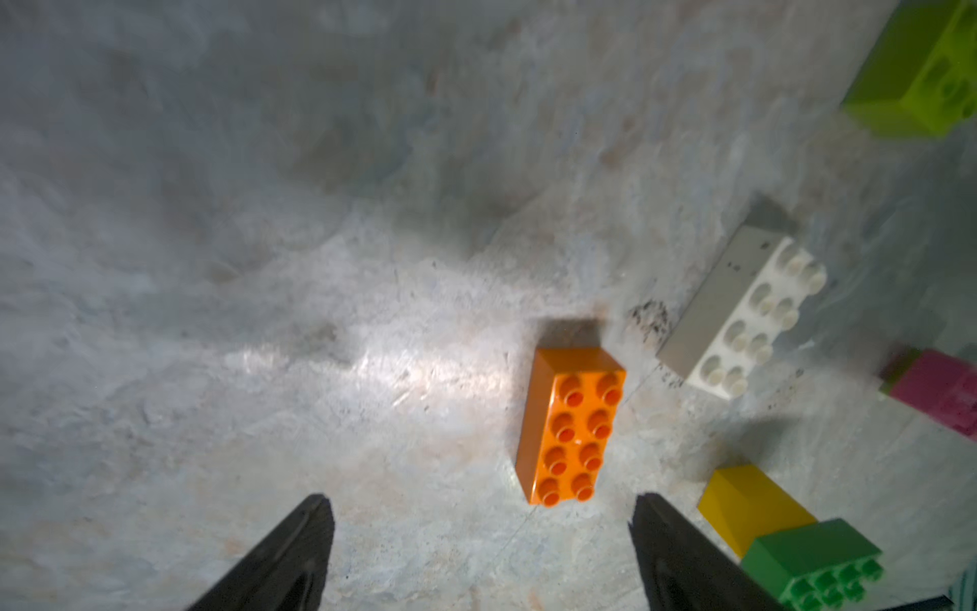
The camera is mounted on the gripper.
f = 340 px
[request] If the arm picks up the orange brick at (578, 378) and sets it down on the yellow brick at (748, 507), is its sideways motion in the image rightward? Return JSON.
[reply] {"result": "yes"}
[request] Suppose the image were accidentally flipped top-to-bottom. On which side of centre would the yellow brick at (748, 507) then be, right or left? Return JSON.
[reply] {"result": "right"}
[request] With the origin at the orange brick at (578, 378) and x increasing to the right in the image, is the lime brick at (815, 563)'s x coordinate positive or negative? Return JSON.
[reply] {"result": "positive"}
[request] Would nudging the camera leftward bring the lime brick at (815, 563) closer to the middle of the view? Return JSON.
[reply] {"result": "no"}
